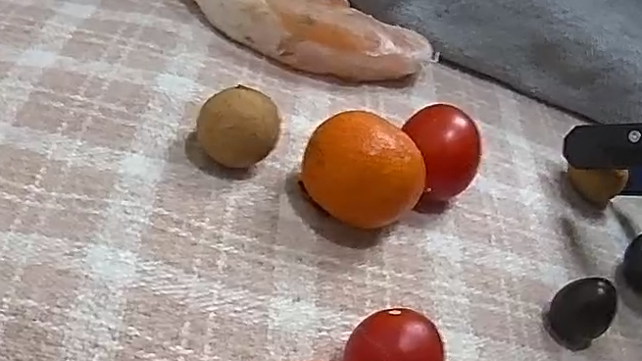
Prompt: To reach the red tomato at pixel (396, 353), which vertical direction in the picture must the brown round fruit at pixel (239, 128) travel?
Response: Down

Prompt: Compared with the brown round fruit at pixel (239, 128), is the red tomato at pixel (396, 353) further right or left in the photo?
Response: Right

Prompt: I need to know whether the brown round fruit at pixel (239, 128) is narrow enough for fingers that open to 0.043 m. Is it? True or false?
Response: True

